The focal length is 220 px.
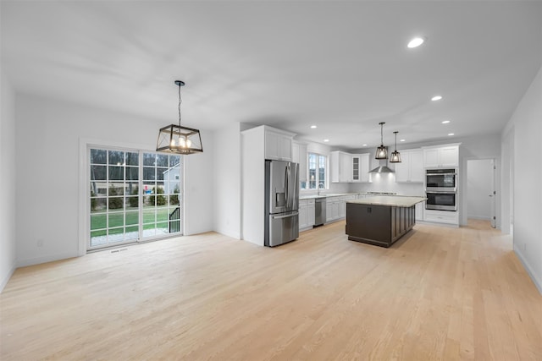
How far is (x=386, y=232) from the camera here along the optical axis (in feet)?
15.3

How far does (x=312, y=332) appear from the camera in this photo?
6.81ft

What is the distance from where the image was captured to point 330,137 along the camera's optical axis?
6875 millimetres

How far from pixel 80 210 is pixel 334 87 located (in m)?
4.92

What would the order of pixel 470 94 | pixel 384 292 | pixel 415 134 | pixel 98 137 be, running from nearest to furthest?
pixel 384 292
pixel 470 94
pixel 98 137
pixel 415 134

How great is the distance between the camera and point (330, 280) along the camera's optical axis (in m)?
3.15

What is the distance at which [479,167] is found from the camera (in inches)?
319

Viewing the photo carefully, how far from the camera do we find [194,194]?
5742 millimetres

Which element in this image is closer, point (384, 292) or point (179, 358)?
point (179, 358)

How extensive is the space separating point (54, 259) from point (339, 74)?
18.0ft

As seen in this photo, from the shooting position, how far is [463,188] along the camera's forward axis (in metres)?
6.86

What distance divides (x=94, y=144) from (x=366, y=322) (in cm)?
533

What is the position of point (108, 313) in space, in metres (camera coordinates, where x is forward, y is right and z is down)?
(2.39, -1.73, 1.42)

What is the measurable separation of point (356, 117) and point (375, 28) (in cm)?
293

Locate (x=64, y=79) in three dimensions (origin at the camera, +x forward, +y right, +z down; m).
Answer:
(3.06, -2.81, -1.38)

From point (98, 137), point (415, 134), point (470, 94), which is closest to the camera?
point (470, 94)

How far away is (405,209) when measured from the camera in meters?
5.55

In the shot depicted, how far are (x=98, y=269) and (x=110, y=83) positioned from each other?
2.84 metres

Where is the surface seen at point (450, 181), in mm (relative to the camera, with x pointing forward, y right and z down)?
(6672, 5328, 25)

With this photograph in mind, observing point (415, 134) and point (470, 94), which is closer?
point (470, 94)

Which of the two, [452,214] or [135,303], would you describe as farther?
[452,214]

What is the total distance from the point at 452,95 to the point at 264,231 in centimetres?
409

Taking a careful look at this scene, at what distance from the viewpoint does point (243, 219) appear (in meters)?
5.30
